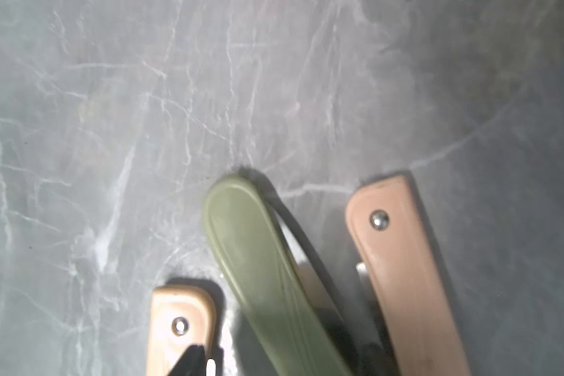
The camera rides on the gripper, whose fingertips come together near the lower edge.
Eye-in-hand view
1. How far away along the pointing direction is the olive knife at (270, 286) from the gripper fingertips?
Ignoring sideways offset, the olive knife is ahead of the fingertips along the gripper's axis by 0.7 inches.
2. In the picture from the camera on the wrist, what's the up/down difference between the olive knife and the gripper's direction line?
Seen from the wrist camera, the olive knife sits off the gripper axis vertically, at 0.4 inches up.
